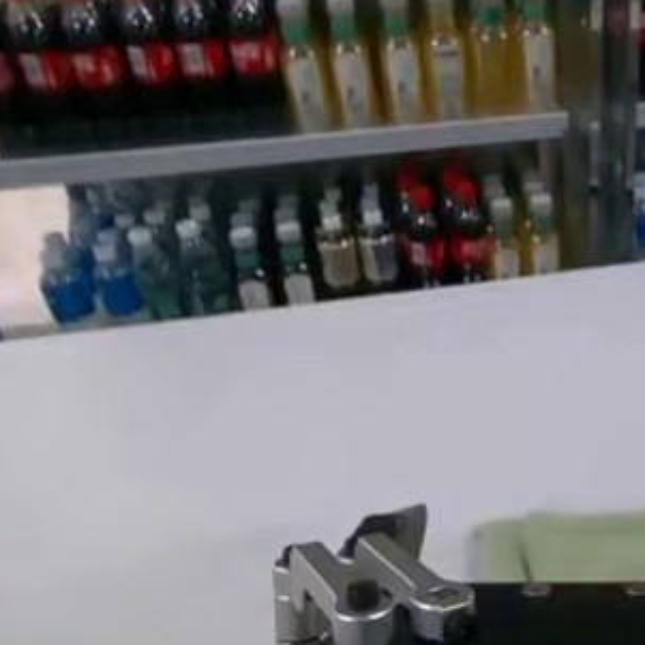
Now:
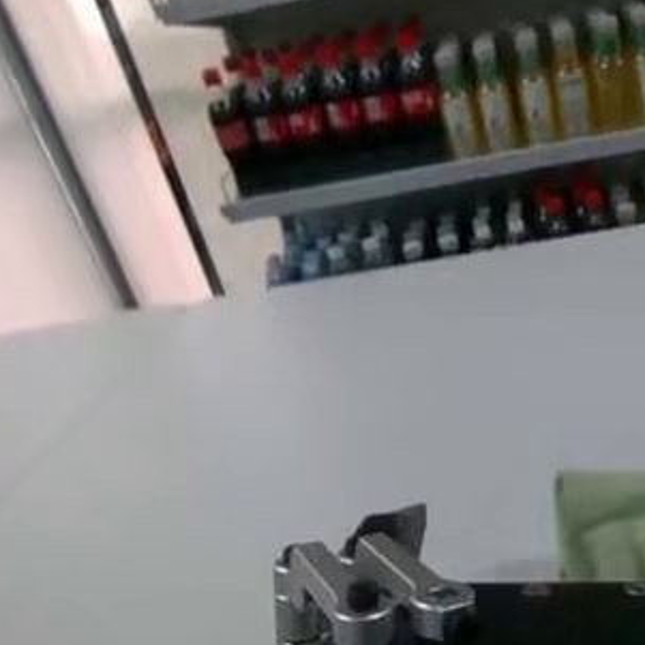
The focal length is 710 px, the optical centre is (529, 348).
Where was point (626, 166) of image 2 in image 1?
[497, 151]
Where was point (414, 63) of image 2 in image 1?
[250, 6]
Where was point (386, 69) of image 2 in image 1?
[212, 10]
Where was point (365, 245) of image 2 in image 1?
[180, 229]
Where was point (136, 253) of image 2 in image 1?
out of view
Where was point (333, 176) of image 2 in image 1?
[136, 141]
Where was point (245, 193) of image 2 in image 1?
[8, 152]
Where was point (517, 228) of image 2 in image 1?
[374, 219]
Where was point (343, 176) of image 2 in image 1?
[151, 142]
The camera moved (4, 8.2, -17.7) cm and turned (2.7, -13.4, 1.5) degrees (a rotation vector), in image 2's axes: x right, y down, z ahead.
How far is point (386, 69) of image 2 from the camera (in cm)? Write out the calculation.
Same point in image 1: (212, 10)
Lens distortion: small
With the camera's turn undone = (212, 10) rotated by (-2.7, 13.4, -1.5) degrees = (392, 78)
Shift in y = 78 - 69 = 9 px, too small to triangulate
Estimated depth ~ 125.9 cm
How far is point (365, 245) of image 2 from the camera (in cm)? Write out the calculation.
Same point in image 1: (180, 229)
Lens distortion: small
With the camera's turn undone = (180, 229) rotated by (-2.7, 13.4, -1.5) degrees = (367, 278)
Shift in y = 278 - 245 = 33 px
Pixels from centre = 278 - 348 = -70 px
Depth = (focal length * move down - pixels from centre * move ahead) / shift = (710 * 8.2 - (-70) * (-17.7)) / 33 = (5822 - 1239) / 33 = 4583 / 33 = 138.9 cm
